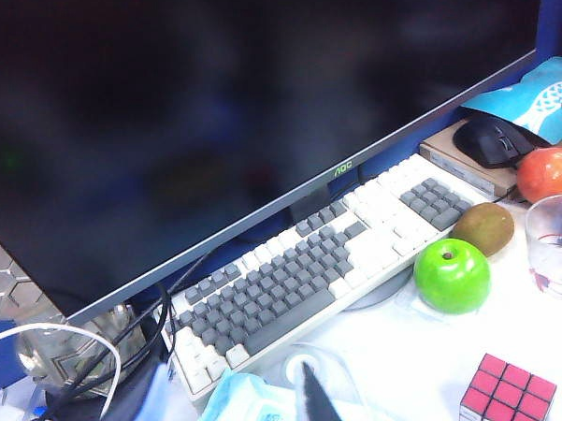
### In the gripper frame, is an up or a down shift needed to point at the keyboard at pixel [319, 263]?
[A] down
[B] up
A

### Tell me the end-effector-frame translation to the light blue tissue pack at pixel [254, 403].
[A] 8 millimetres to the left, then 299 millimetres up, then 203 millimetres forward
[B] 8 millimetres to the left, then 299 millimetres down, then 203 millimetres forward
B

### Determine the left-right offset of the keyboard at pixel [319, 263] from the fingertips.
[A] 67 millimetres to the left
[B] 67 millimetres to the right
B

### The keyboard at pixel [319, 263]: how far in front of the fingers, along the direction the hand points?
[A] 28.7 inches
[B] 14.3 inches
B

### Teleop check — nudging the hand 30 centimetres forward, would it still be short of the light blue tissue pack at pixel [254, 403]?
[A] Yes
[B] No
B

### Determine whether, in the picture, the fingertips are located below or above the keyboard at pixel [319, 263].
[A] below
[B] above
A

